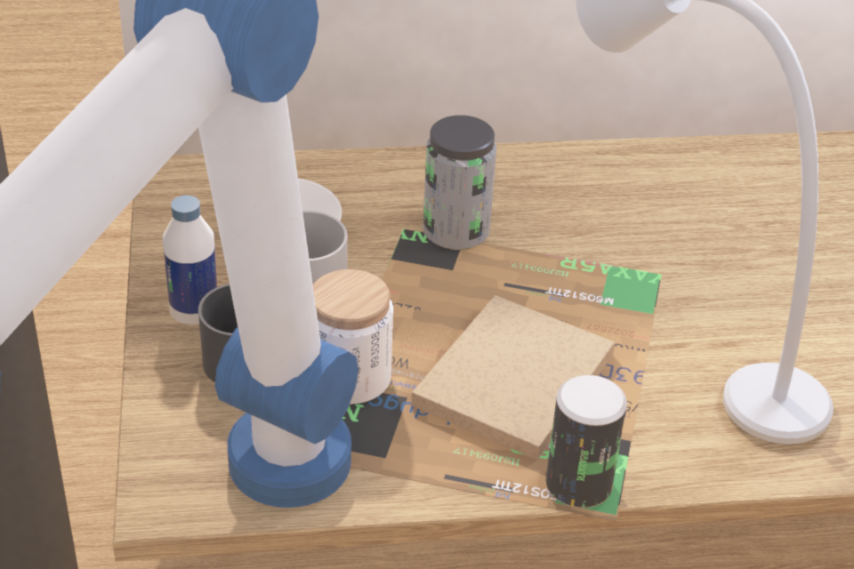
Q1. the camera and the jar at (459, 181) less than 2 ft apart?
A1. No

Q2. Work out how far pixel (617, 391) is from the jar at (459, 181). I need it in feet. Digits only.
A2. 1.3

Q3. camera to the can at (585, 441) distance pls
I need it in feet. Digits only.
A3. 4.5

Q4. Tell me how far into the scene the bottle at (188, 260) sits, measured from the camera. I need it in feet. Digits only.
A4. 5.1

Q5. Compare the depth of pixel (431, 142) and pixel (565, 390). Which is farther?
A5. pixel (431, 142)

Q6. Estimate the camera's range to pixel (402, 526). I need it in feet. Digits only.
A6. 4.6

